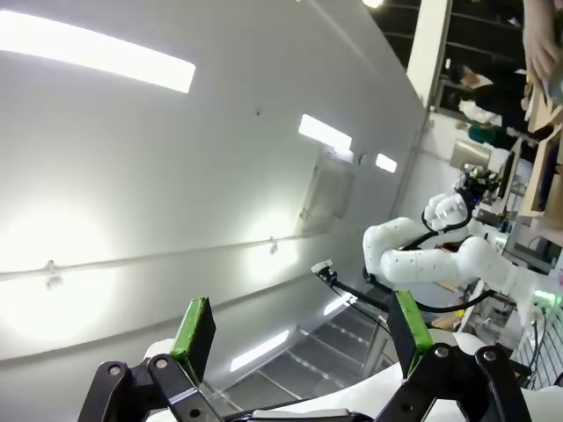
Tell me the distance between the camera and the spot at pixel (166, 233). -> Around 201 cm.
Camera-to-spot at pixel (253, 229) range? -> Around 268 cm.
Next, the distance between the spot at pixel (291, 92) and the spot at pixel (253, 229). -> Around 116 cm.
